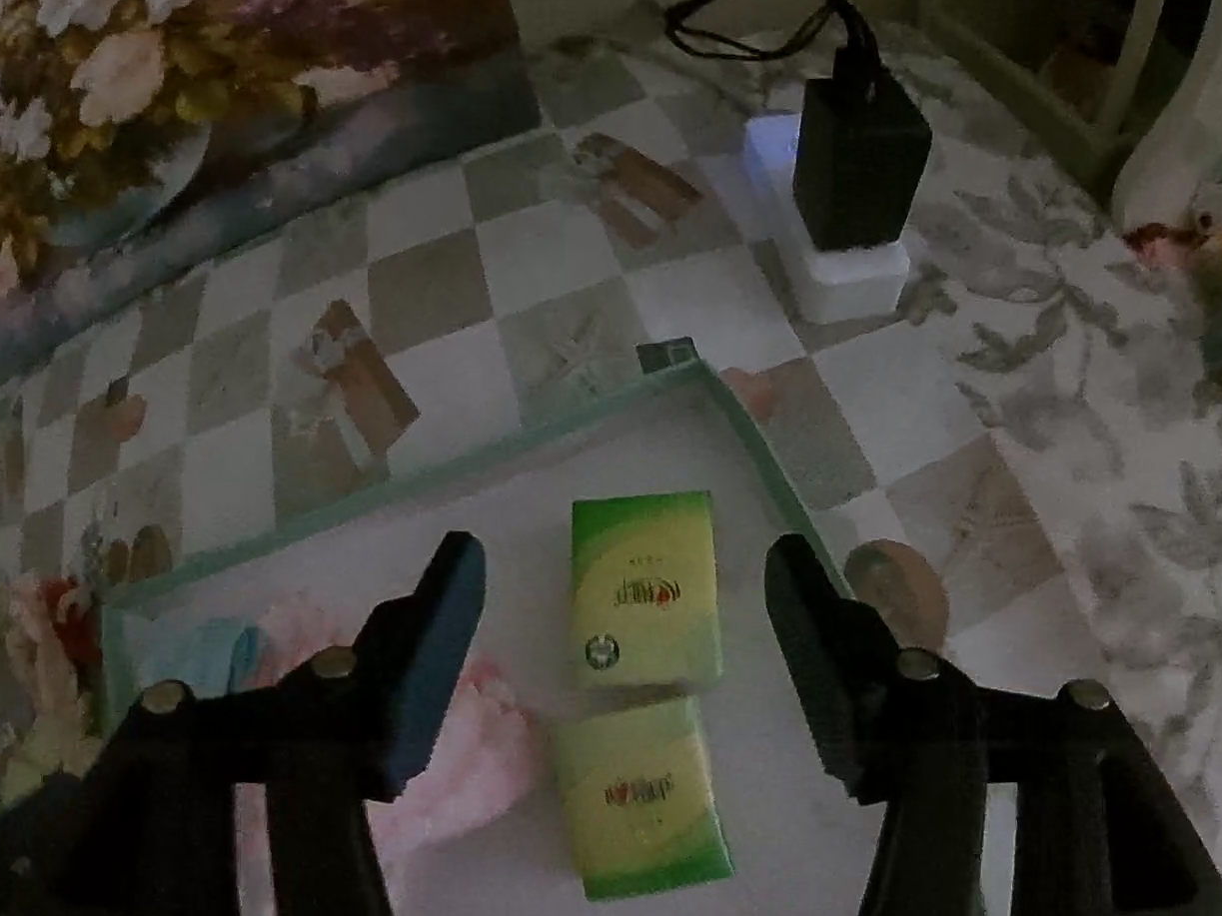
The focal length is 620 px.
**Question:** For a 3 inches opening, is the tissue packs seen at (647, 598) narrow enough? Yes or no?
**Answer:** Yes.

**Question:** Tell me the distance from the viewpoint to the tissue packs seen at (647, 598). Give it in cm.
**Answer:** 18.2 centimeters.

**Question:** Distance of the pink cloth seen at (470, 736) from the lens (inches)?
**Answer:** 7.0 inches.

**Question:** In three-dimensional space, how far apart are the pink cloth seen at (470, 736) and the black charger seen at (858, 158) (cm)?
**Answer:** 24.5 centimeters.

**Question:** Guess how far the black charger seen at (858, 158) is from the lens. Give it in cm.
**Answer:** 20.0 centimeters.

